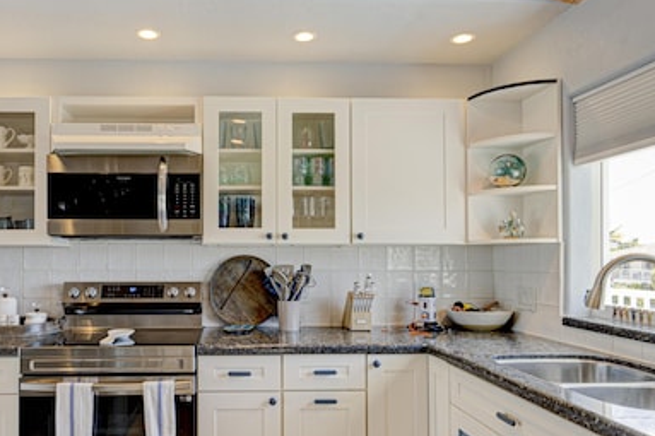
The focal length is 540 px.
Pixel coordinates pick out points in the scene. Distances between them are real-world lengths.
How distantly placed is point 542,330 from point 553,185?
700 mm

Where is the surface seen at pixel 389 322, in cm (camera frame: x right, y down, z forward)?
(34, 61, 320)

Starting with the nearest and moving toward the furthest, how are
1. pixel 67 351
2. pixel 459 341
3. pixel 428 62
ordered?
1. pixel 67 351
2. pixel 459 341
3. pixel 428 62

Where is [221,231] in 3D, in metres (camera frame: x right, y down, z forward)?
(-0.56, 0.07, 2.77)

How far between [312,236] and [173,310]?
88cm

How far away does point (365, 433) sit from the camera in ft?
8.16

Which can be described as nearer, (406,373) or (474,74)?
(406,373)

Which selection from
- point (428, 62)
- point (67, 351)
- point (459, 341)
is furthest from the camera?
point (428, 62)

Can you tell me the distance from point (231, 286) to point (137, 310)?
1.79 ft

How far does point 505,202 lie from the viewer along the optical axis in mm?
3064

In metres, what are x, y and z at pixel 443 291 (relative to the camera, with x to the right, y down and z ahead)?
(0.66, 0.43, 3.27)

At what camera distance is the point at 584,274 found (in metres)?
2.65

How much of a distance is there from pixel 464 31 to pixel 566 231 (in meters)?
1.08

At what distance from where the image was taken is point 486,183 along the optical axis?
3.02 metres

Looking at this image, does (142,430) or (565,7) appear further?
(565,7)

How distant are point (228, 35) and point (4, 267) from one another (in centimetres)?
178

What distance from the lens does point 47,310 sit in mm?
2818

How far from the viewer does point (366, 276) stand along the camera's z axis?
3.17 m

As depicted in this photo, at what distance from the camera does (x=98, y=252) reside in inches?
114

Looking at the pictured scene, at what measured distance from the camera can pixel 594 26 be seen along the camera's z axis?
8.13 feet

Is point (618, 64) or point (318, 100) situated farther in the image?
point (318, 100)

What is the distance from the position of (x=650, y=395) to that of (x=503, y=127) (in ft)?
5.10

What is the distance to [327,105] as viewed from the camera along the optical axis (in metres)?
2.91
